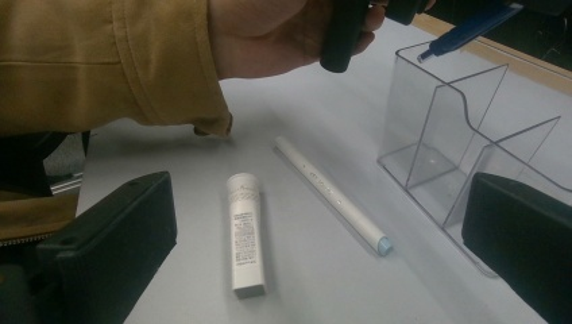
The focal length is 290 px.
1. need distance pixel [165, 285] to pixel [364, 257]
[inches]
5.4 in
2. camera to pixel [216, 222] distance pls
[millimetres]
231 mm
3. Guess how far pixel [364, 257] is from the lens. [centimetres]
20.2 cm
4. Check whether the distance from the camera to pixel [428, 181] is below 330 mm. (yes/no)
yes
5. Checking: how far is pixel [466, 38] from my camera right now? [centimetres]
18.9 cm
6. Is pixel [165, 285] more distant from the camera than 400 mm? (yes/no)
no
